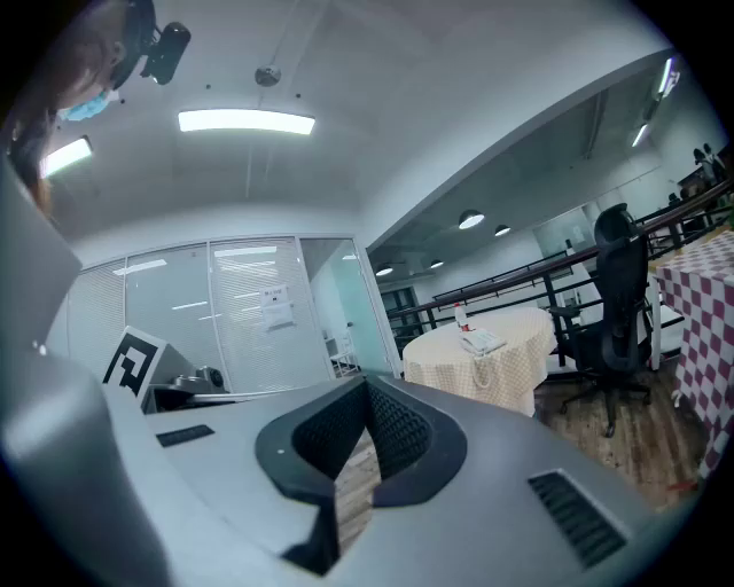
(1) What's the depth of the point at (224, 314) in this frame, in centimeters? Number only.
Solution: 153.0
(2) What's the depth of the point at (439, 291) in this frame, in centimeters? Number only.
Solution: 731.0
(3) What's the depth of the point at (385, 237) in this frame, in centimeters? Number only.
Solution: 263.9
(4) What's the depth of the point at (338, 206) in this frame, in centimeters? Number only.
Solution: 272.0
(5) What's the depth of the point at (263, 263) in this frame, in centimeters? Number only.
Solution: 188.7
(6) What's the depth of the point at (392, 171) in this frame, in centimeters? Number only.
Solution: 210.9
